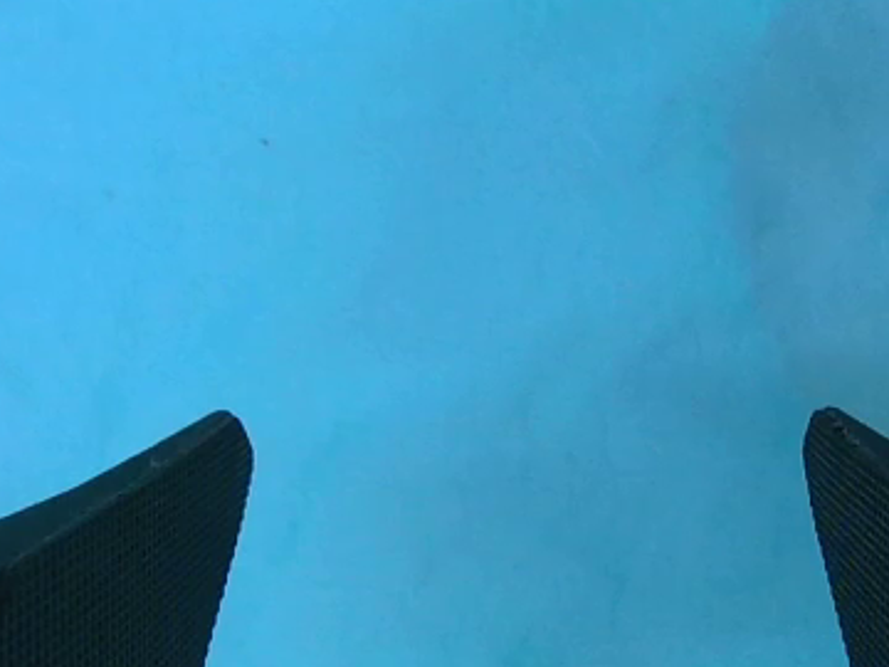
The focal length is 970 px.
How far back from the lens is the teal cloth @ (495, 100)? Tell me briefly.
Answer:
Around 28.2cm.
Is the teal cloth left or right of the gripper, and by how much? Tell me briefly.
Answer:
That's 1.2cm left.
